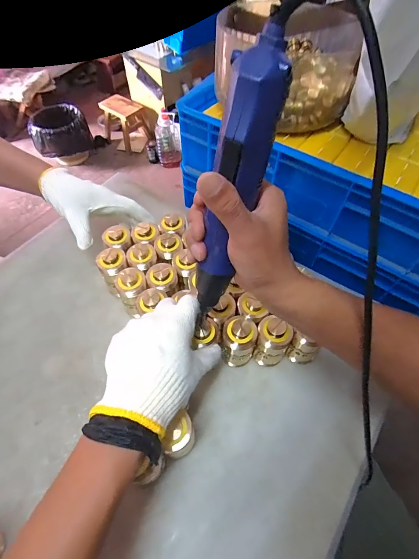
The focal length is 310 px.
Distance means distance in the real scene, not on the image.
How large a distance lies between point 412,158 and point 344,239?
137mm

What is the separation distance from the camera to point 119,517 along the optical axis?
1.031ft

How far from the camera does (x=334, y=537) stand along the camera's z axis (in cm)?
31.5

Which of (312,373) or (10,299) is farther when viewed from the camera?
(10,299)

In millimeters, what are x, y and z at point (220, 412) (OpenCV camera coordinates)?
(14, 163, 377)

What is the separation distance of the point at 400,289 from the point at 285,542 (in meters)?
0.354

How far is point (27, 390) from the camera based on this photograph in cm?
39.3

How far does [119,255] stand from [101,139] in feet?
6.902

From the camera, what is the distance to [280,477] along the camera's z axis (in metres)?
0.346

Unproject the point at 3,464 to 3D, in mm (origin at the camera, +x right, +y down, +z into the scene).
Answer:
(-233, 209, 346)

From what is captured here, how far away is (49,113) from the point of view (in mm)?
1913

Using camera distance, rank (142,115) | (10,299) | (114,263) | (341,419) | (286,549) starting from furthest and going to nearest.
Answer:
(142,115)
(10,299)
(114,263)
(341,419)
(286,549)

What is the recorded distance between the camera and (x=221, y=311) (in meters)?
0.375

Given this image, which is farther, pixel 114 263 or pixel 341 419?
pixel 114 263

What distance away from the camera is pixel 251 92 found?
183 mm

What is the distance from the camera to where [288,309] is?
26.4cm

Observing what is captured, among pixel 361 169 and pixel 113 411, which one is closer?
pixel 113 411

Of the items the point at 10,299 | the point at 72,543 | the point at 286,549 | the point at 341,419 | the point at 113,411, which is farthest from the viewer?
the point at 10,299

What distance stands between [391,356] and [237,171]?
0.203m

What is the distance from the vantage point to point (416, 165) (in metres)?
0.411

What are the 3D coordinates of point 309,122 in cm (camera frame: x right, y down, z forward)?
(13.9, -21.7, 42.5)

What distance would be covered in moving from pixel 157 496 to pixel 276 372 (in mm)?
198

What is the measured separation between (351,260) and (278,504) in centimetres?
34.0
